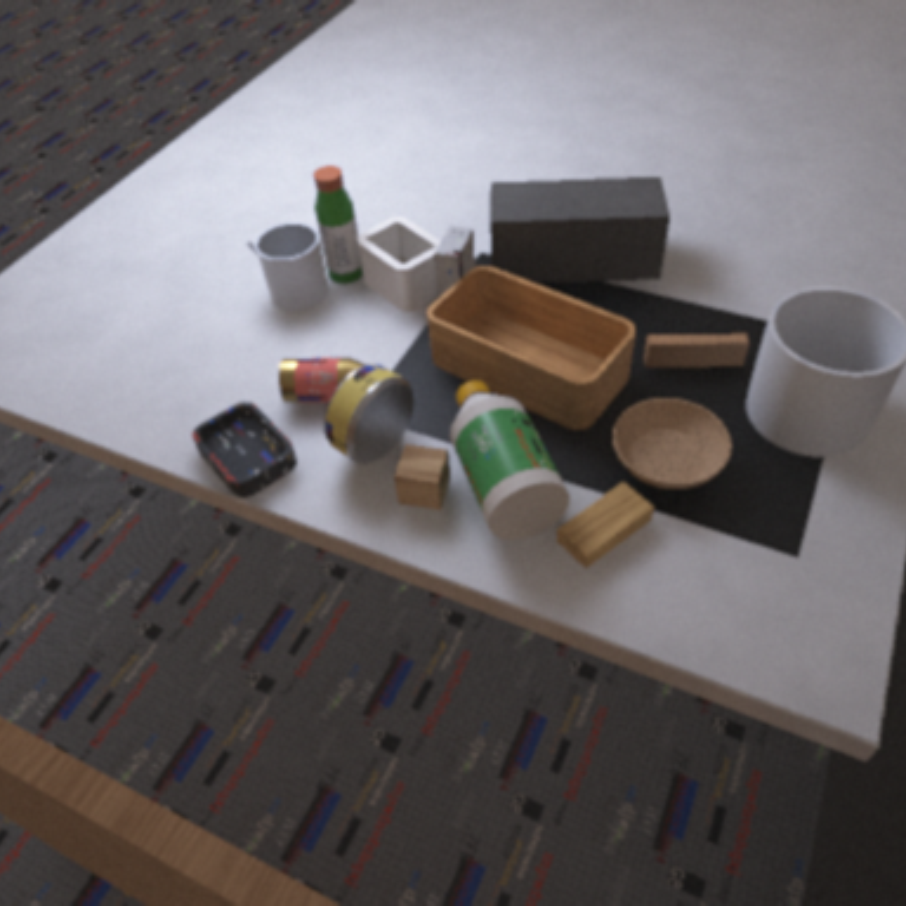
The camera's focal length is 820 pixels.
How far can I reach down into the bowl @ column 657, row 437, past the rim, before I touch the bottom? roughly 2.2cm
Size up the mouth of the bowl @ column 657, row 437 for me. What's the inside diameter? roughly 9.5cm
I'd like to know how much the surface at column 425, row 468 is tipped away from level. roughly 2 degrees
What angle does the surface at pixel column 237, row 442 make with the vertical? roughly 90 degrees
